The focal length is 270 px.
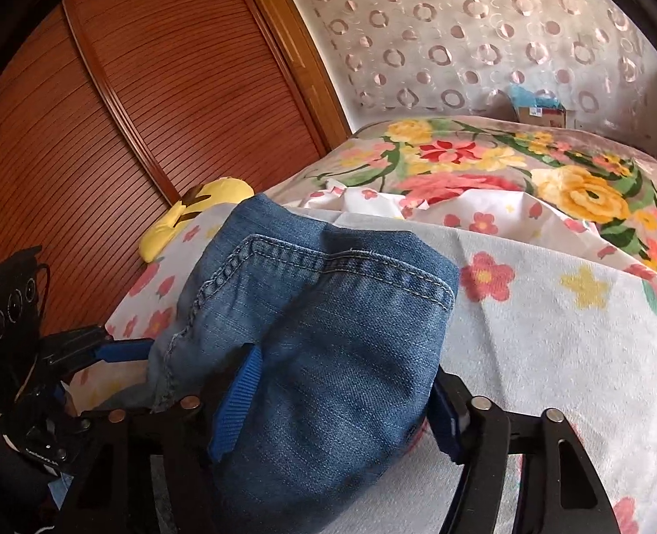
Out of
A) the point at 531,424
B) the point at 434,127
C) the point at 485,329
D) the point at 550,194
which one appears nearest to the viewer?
the point at 531,424

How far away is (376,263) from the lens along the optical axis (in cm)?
11.5

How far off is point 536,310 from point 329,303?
123 mm

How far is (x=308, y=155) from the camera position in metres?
1.121

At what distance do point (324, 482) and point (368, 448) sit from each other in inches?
0.80

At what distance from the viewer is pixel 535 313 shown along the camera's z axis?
0.128 meters

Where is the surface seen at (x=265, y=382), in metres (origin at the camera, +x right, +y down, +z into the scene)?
(-0.026, 0.046, 0.104)

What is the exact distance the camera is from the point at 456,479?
0.091m

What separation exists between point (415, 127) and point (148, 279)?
3.423 feet

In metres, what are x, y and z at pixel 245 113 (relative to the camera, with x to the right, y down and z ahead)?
(-0.297, -0.555, 0.858)

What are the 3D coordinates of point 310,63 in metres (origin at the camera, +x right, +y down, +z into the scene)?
(-0.136, -1.436, 1.572)

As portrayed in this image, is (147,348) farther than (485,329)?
Yes

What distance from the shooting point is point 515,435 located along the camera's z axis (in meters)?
0.058

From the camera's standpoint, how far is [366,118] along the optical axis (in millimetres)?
1861

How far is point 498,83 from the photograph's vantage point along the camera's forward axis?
1.087 m

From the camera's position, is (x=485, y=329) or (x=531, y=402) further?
(x=485, y=329)

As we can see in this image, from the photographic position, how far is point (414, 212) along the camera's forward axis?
54.1cm

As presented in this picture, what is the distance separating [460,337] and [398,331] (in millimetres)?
67

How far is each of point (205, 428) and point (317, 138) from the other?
1237mm

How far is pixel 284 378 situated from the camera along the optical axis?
102 mm

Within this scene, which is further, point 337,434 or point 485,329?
point 485,329

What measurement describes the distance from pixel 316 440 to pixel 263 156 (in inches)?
40.28

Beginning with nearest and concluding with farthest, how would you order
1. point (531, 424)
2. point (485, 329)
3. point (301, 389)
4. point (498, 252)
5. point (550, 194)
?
point (531, 424) < point (301, 389) < point (485, 329) < point (498, 252) < point (550, 194)
